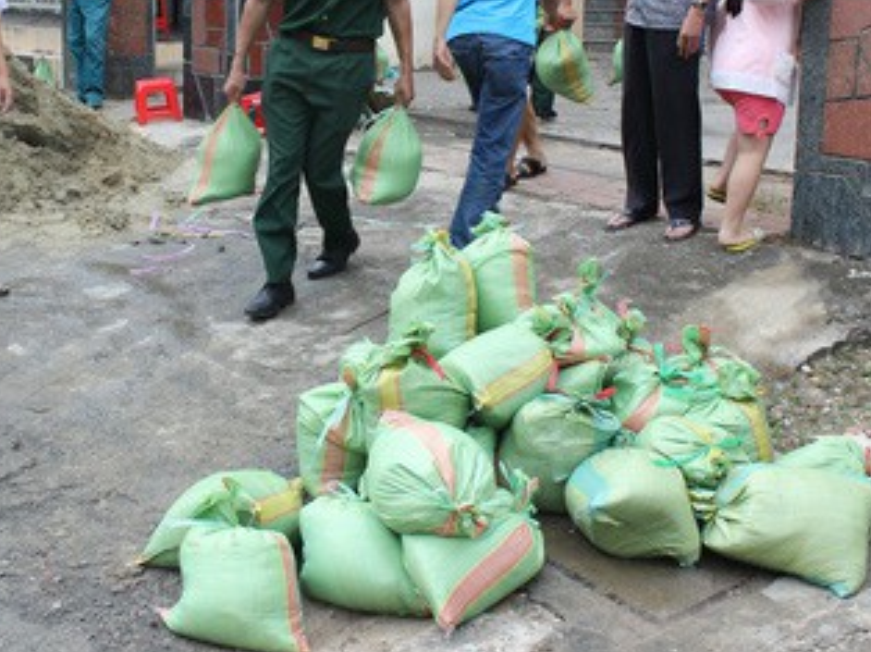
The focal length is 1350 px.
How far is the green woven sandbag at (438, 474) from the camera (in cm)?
309.8
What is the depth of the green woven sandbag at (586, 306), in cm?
373.0
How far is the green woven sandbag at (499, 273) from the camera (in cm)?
410.2
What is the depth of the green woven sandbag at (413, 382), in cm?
343.8
